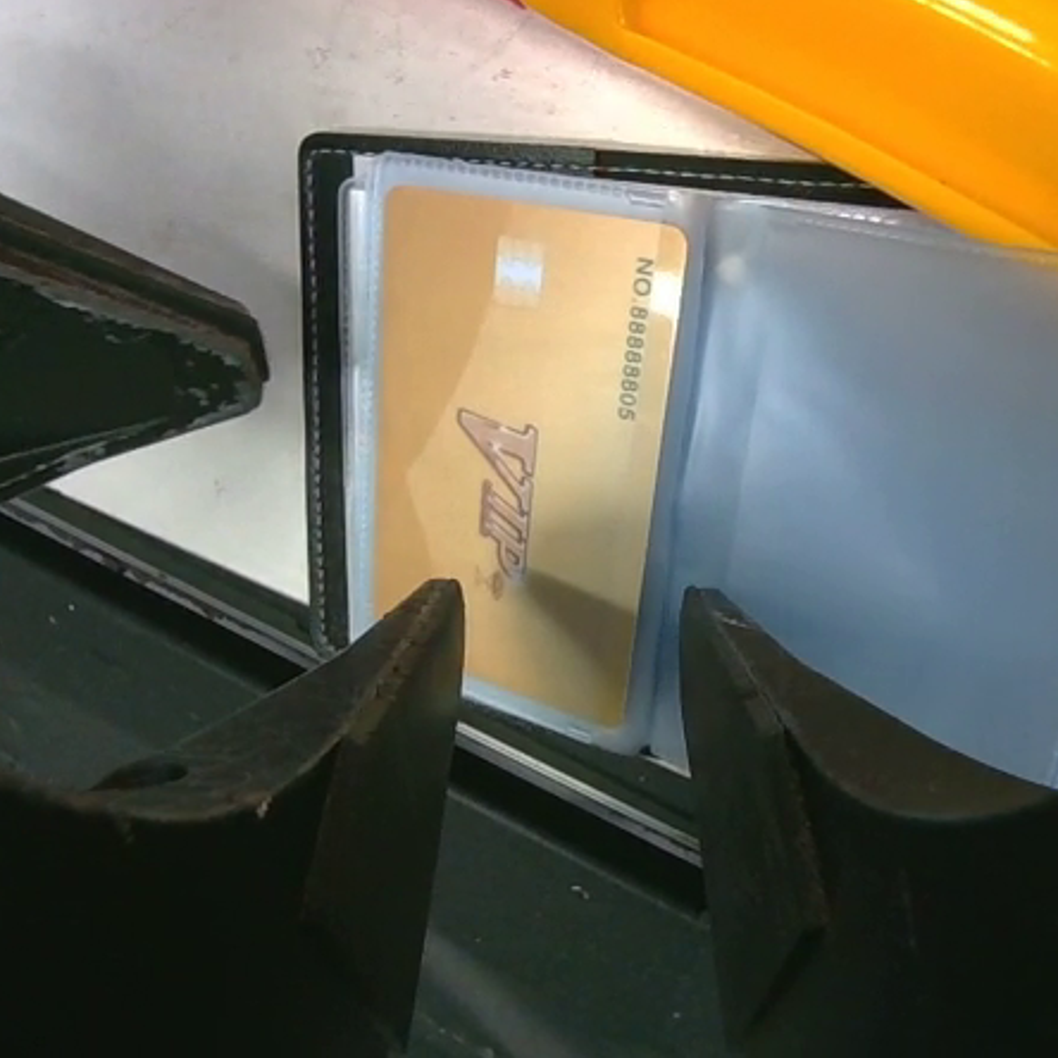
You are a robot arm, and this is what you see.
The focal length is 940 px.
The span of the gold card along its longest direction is 86 mm.
